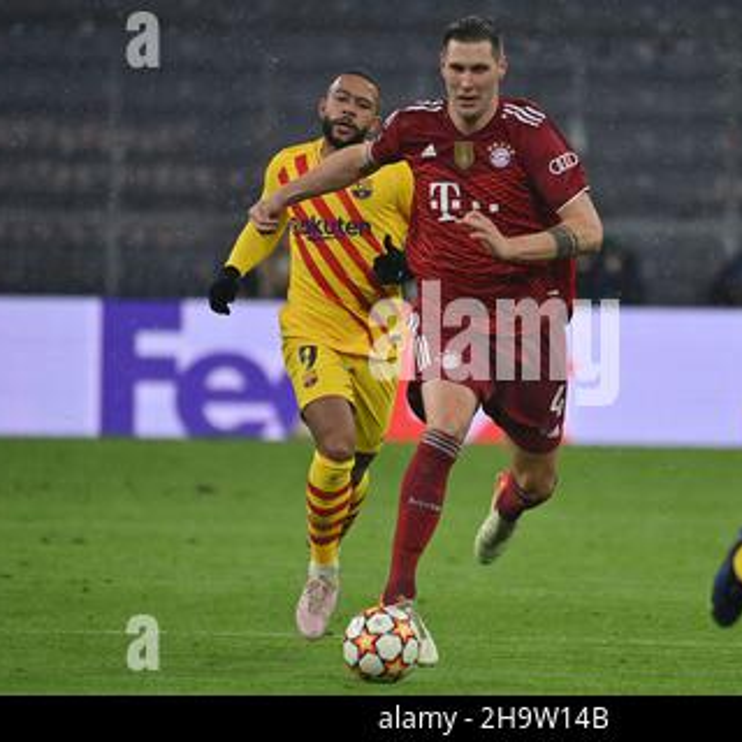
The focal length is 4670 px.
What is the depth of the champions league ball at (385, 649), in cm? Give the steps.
Endpoints: (341, 644), (419, 644)
Actual size ~ 27.5 cm
Size in the image = 419 - 341 = 78 px
Depth = focal length * actual size / size in the image = 4670 * 27.5 / 78 = 1646.5 cm
